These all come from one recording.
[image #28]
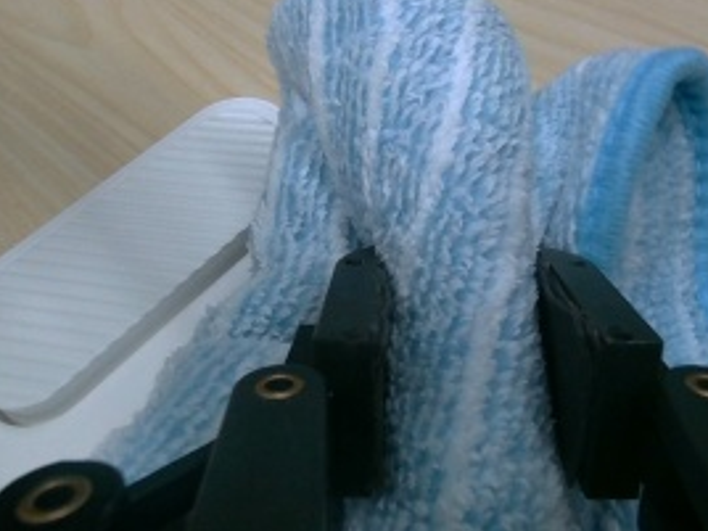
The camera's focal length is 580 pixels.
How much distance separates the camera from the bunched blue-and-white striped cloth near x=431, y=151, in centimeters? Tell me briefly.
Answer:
8.1cm.
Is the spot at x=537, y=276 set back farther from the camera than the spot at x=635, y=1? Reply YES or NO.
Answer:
NO
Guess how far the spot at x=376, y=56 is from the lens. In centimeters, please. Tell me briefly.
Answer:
8.6cm.
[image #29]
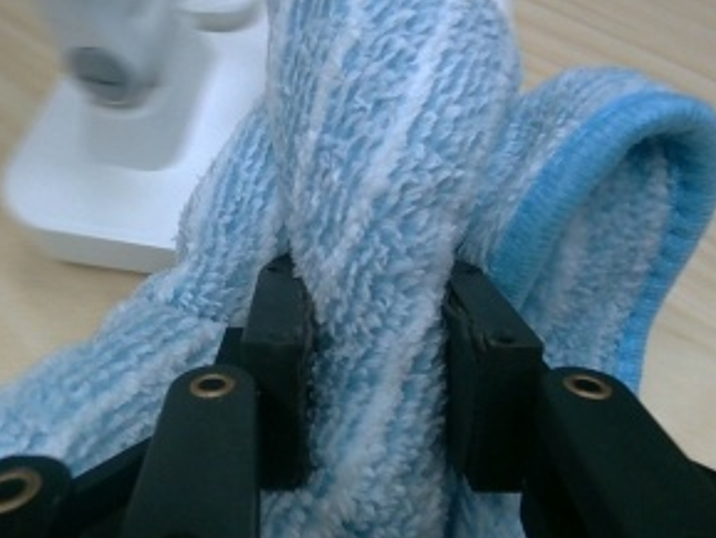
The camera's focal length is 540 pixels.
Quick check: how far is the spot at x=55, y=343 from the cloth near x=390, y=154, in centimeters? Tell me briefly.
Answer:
Close to 8.6cm.
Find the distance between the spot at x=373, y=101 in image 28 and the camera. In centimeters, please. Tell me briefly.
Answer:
8.5cm from the camera.
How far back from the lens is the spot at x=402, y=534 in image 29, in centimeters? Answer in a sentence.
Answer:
That's 7.8cm.
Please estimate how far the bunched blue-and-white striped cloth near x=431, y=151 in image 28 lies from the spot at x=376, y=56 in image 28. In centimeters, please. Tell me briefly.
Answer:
~1.8cm
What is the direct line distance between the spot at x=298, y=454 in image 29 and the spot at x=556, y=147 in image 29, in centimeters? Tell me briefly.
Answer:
About 5.9cm.
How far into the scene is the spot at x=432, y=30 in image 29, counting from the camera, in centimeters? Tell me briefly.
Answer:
7.8cm, roughly.
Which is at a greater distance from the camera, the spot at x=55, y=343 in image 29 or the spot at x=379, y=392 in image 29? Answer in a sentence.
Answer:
The spot at x=55, y=343 in image 29, it's more distant.
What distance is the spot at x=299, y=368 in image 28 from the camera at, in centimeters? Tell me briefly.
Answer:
Looks like 6.8cm.
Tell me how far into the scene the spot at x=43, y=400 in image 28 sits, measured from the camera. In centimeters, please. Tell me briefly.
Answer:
Maybe 14.3cm.
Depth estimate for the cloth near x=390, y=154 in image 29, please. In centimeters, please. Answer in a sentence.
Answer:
I'd say 7.7cm.
